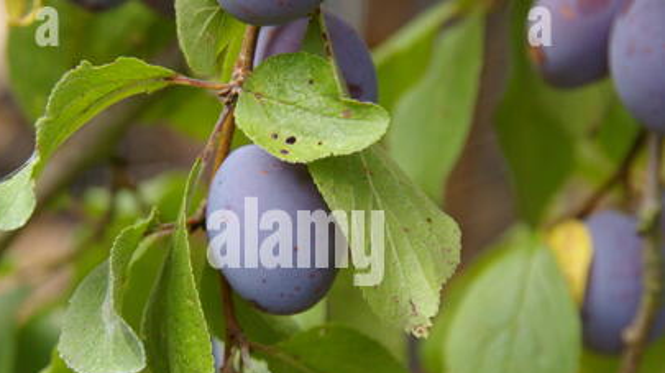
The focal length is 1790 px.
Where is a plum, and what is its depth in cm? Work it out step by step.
Position in the image: (253, 235)
Opposite edges: (237, 150), (301, 311)
Span in the image = √((301 − 237)² + (311 − 150)²) = 173 px
Physical span ≈ 4.2 cm
Distance = focal length × physical span ÷ span in the image = 1790 × 4.2 ÷ 173 = 43.5 cm
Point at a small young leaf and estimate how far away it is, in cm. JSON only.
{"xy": [179, 331], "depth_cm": 42.9}
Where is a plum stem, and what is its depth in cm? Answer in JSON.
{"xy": [219, 158], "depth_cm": 45.0}
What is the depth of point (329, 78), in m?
0.42
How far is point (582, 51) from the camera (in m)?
0.57
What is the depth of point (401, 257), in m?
0.43
